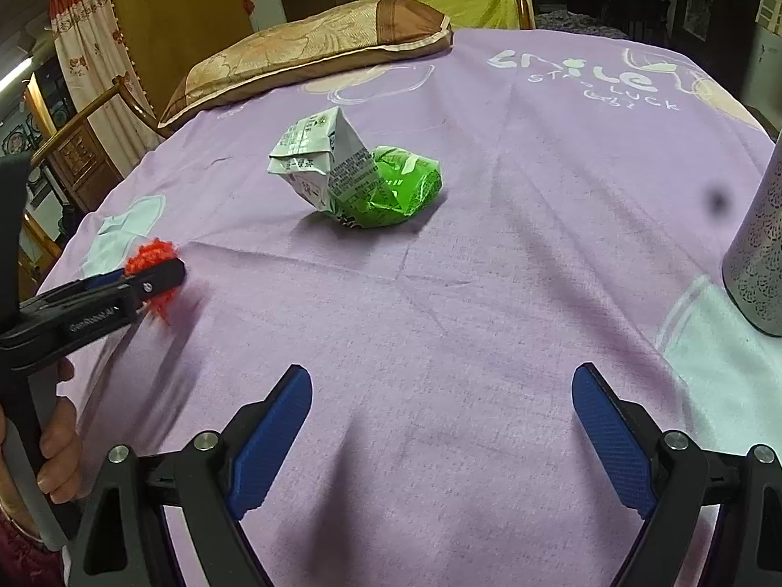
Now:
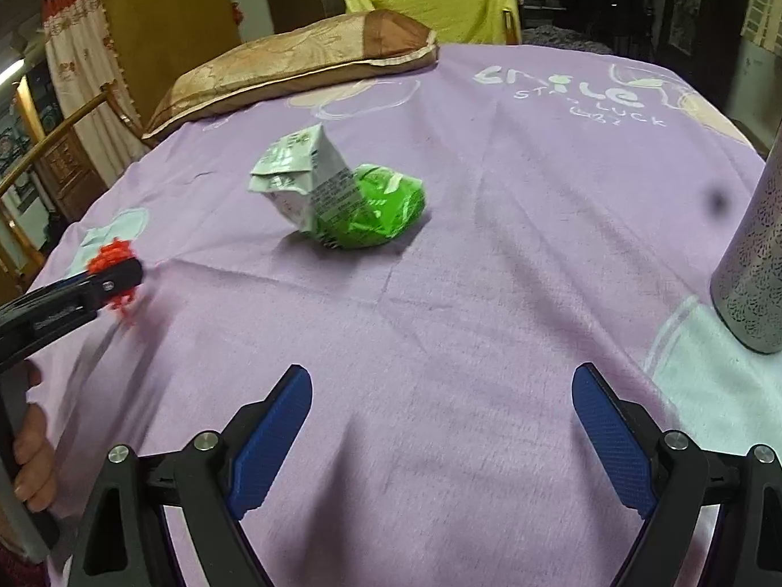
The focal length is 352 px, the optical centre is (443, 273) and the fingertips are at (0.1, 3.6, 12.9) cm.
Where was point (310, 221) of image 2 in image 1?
[329, 201]
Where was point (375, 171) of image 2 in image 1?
[392, 152]
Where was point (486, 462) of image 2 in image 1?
[499, 434]
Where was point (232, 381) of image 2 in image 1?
[250, 358]
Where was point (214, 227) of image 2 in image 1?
[232, 210]
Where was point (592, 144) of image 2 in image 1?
[606, 126]
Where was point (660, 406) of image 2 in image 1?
[670, 383]
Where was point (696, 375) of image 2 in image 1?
[707, 354]
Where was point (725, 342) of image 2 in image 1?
[736, 322]
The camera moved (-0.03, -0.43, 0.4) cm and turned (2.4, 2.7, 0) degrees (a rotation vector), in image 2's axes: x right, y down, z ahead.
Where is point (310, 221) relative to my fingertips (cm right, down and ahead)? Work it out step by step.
In image 1: (329, 201)
Lens distortion: small
Corrected for the turn = (329, 201) rotated by (-2.4, -2.7, 0) degrees = (311, 215)
Parallax in y = 215 - 221 = -6 px, too small to triangulate
Estimated depth ≈ 18.3 cm
Right of the camera ≈ -7.3 cm
Down from the camera ≈ -2.8 cm
Offset = (right, down, depth) - fingertips = (-7.3, -2.8, 18.3) - (0.1, 3.6, 12.9) = (-7.4, -6.4, 5.4) cm
Is that point where the fingertips would close? no
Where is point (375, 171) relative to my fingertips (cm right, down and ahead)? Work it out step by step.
In image 1: (392, 152)
Lens distortion: small
Corrected for the turn = (392, 152) rotated by (-2.4, -2.7, 0) degrees = (376, 167)
Parallax in y = 167 - 171 = -4 px, too small to triangulate
Estimated depth ≈ 22.5 cm
Right of the camera ≈ -4.6 cm
Down from the camera ≈ -6.8 cm
Offset = (right, down, depth) - fingertips = (-4.6, -6.8, 22.5) - (0.1, 3.6, 12.9) = (-4.7, -10.4, 9.6) cm
Is that point where the fingertips would close? no
